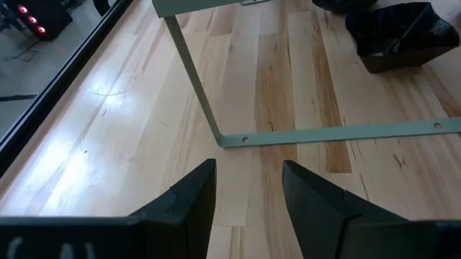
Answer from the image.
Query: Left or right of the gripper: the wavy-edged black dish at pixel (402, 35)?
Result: right
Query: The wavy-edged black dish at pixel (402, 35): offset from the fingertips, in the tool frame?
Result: Right by 189 millimeters / up by 69 millimeters / forward by 197 millimeters
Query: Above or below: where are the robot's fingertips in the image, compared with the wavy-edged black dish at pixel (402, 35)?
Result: Below
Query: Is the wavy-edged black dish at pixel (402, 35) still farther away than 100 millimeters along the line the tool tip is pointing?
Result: Yes
